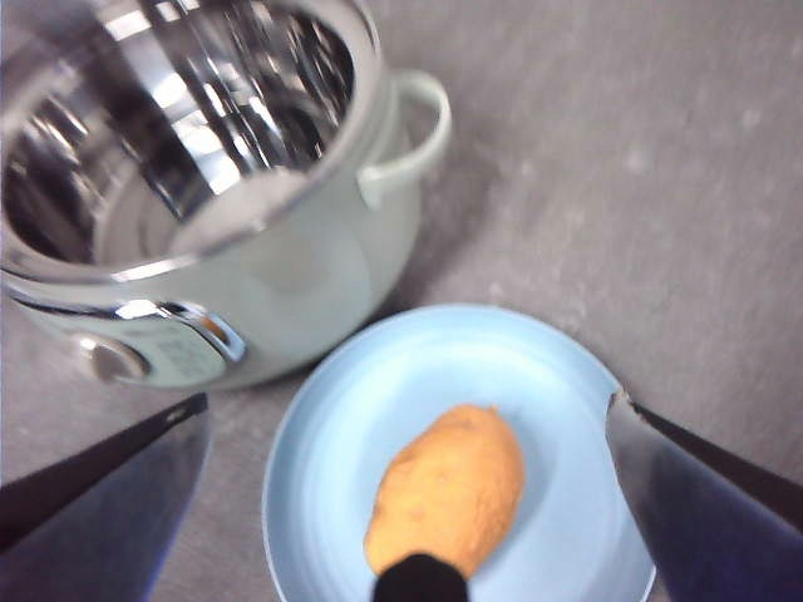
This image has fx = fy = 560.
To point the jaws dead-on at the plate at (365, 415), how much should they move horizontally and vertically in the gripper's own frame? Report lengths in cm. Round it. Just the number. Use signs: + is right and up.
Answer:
(-3, -11)
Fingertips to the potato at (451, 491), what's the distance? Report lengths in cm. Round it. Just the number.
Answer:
13
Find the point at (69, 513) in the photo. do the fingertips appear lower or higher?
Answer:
higher
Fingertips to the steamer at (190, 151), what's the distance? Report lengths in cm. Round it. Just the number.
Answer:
33
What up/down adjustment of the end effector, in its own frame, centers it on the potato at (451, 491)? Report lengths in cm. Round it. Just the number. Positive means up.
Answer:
-10
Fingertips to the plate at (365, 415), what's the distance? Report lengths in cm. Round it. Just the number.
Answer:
21
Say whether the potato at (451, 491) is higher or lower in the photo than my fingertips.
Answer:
lower
